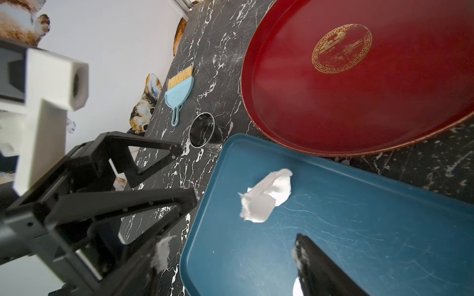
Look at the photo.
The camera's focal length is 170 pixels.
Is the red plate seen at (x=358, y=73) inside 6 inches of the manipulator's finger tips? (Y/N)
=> N
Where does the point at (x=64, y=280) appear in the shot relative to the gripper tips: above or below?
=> below
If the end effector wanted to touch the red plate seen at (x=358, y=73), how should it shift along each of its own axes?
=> right 6.6 inches, up 2.9 inches, forward 7.0 inches
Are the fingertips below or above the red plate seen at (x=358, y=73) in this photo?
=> below
